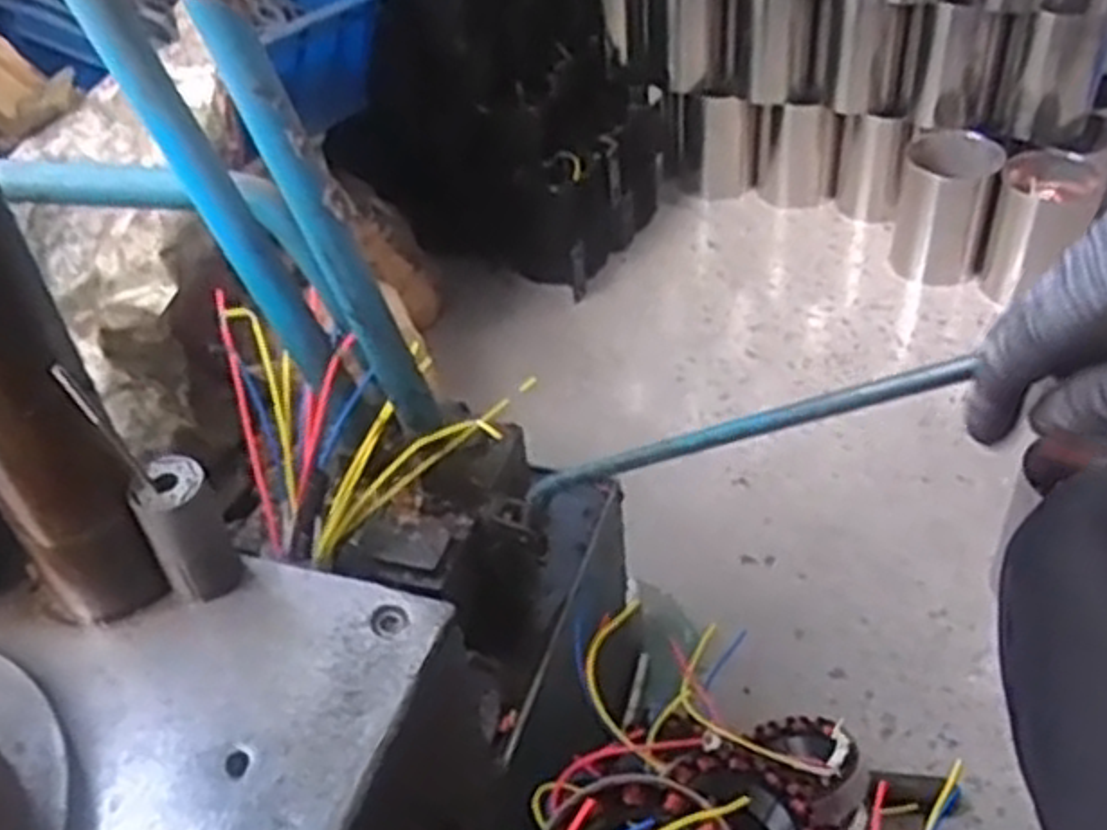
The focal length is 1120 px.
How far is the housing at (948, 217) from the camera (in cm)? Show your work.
Endpoints: (965, 130), (921, 285)
Real size ≈ 20.9 cm
Size in the image = √((965 − 921)² + (285 − 130)²) = 161 px
Depth = focal length × real size / size in the image = 1120 × 20.9 / 161 = 145.4 cm
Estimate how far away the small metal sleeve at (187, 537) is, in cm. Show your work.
Endpoints: (154, 458), (220, 597)
Real size ≈ 7.9 cm
Size in the image = √((220 − 154)² + (597 − 458)²) = 154 px
Depth = focal length × real size / size in the image = 1120 × 7.9 / 154 = 57.5 cm
